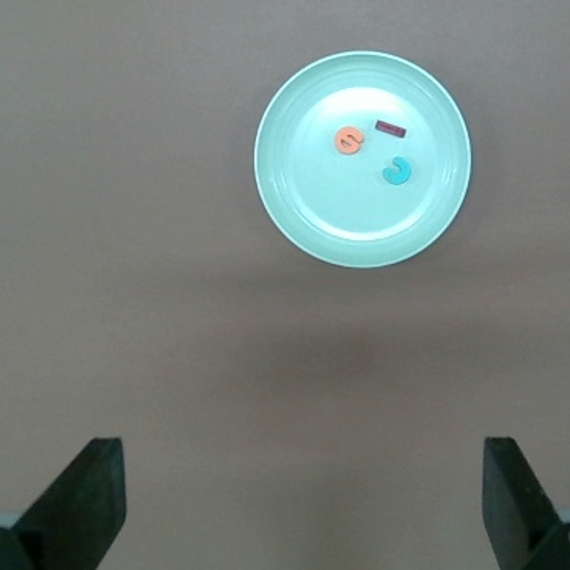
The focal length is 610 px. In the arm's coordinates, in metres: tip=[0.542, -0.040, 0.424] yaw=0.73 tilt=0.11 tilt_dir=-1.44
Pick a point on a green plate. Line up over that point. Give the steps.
Green plate: pixel (361, 204)
Where the gripper would land: (361, 205)
Offset right in the picture ≈ 0.000 m
Offset up in the picture ≈ 0.000 m
Picture right, in the arm's axes = (cos(yaw), sin(yaw)) = (cos(0.73), sin(0.73)) = (0.745, 0.667)
Picture up, in the arm's axes = (-sin(yaw), cos(yaw)) = (-0.667, 0.745)
Move = offset right * picture right + offset up * picture up = 0.000 * (0.745, 0.667) + 0.000 * (-0.667, 0.745) = (0.000, 0.000) m
Target = tip + move = (0.542, -0.040) + (0.000, 0.000) = (0.542, -0.040) m
Distance to move = sqrt(0.000^2 + 0.000^2) = 0.000 m
Lined up already (within 0.02 m)? 0.000 < 0.02, so yes
